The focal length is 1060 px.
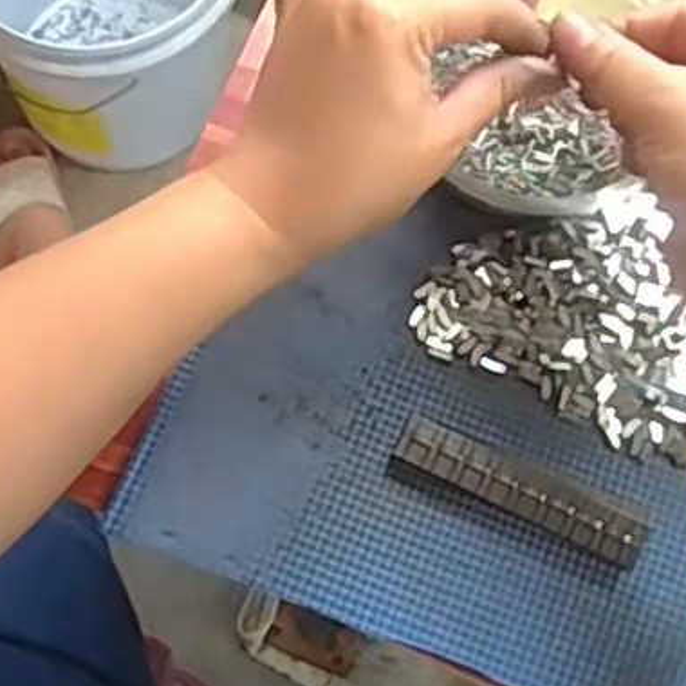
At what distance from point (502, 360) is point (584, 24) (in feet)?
0.437

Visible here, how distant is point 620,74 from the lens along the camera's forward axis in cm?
35.8

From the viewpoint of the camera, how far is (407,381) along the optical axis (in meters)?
0.432

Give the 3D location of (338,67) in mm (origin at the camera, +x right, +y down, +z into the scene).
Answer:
(-2, -85, 334)

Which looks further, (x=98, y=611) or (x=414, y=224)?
(x=98, y=611)

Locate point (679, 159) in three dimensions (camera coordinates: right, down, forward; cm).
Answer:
(9.8, -5.4, 33.1)

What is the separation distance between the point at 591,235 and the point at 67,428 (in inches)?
9.26

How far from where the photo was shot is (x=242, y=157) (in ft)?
1.174

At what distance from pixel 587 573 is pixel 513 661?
44mm

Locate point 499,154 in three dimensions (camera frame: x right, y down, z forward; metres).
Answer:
(0.062, -0.076, 0.442)

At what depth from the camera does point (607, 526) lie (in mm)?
416

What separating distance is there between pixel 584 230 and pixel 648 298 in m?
0.039

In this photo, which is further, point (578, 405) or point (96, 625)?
point (96, 625)

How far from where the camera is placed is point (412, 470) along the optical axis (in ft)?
1.386

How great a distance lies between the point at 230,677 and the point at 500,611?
0.778m

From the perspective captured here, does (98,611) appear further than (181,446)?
Yes

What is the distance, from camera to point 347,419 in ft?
1.398

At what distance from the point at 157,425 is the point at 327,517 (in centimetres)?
7.7

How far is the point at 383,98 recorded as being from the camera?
334 millimetres

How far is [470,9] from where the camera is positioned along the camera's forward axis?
34.7 cm

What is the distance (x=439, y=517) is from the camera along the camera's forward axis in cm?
41.9
